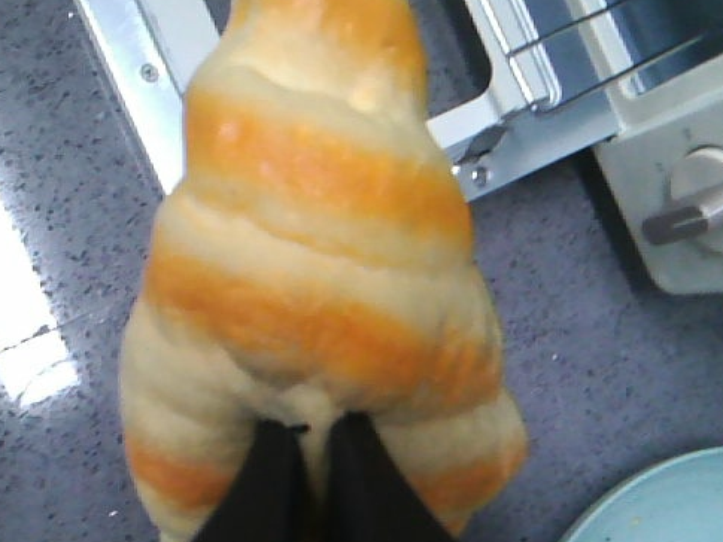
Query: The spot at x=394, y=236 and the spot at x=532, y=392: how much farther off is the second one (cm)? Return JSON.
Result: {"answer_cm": 19.8}
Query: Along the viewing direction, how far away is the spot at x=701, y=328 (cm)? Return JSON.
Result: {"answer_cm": 33.6}
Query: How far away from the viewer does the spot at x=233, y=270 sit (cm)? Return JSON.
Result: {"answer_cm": 10.8}
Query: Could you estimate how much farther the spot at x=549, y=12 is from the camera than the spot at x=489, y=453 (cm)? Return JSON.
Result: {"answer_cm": 12.6}
